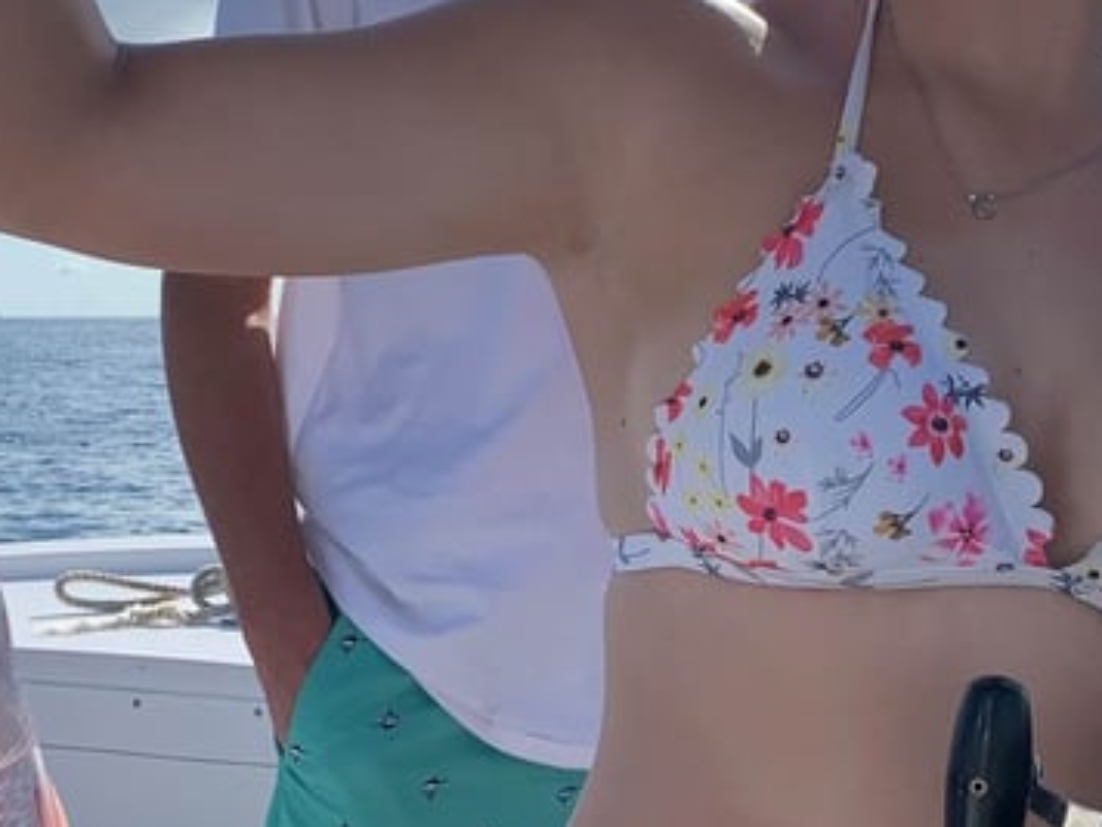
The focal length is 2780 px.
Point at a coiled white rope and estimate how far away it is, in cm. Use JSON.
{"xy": [143, 599], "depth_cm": 288.1}
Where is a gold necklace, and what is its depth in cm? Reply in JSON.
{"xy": [1057, 171], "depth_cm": 102.4}
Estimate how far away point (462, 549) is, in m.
1.37
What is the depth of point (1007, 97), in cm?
104.0
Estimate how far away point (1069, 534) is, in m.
0.95
